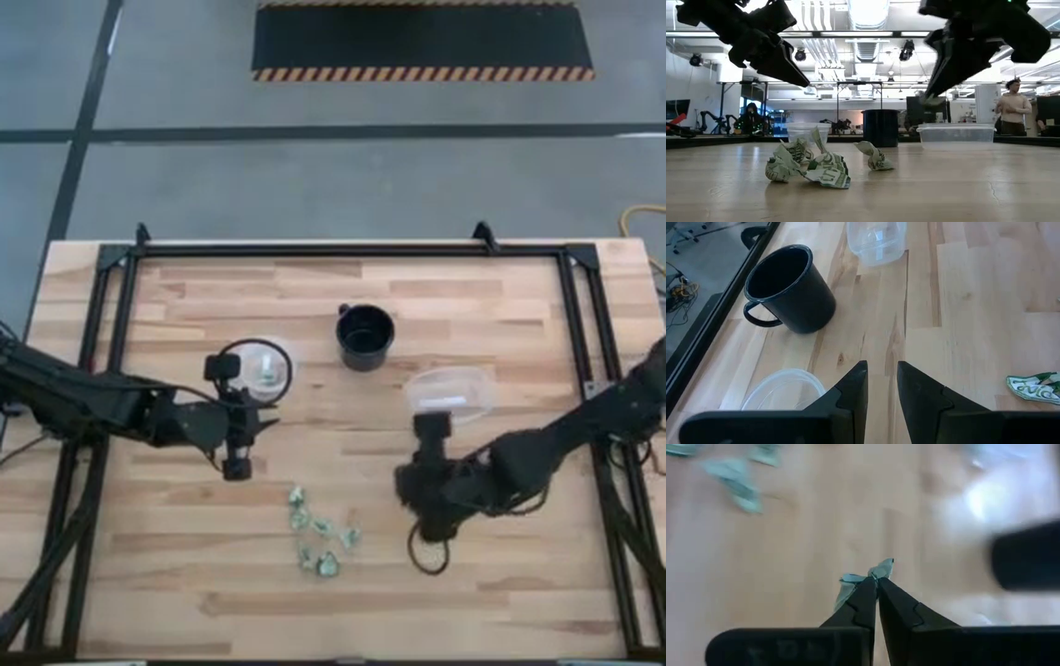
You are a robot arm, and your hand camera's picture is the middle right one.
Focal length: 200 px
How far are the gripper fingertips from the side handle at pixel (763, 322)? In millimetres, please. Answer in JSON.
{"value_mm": 259}
